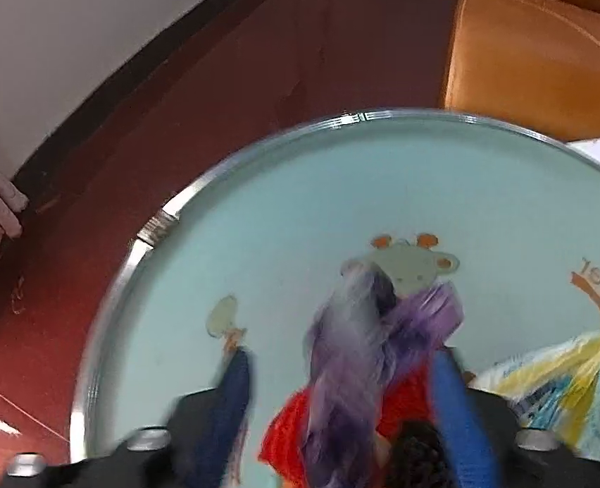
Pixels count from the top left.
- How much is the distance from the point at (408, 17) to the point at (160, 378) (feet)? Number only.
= 5.8
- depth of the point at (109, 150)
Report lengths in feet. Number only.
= 3.5
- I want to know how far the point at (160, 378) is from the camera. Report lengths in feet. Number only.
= 0.4
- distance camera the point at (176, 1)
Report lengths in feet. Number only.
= 4.2
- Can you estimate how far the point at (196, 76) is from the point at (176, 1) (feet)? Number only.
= 1.0
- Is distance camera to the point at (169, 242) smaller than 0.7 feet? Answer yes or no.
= yes
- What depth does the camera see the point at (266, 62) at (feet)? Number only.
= 4.4
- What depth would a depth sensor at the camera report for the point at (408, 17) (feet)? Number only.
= 5.1
